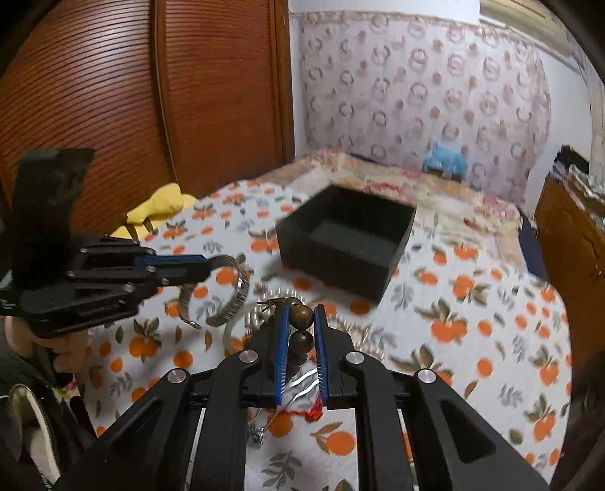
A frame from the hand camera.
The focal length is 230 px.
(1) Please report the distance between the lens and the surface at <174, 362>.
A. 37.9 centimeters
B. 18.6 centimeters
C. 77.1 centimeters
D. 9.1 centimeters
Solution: B.
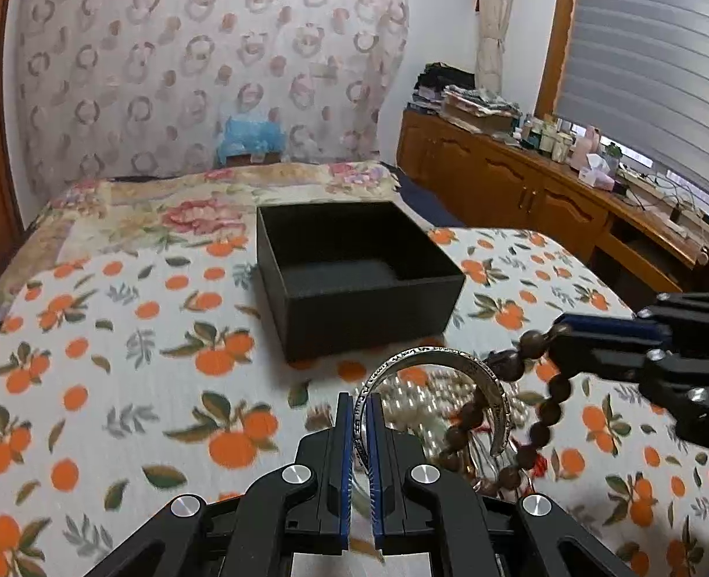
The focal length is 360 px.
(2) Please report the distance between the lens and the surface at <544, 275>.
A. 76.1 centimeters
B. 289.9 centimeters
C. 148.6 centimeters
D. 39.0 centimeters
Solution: D.
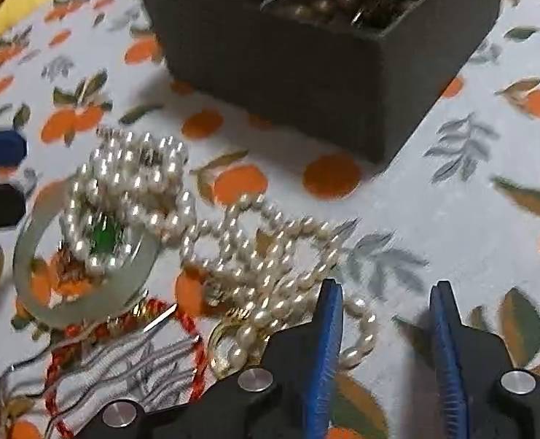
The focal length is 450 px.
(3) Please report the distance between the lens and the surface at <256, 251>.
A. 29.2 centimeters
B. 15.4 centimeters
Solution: B.
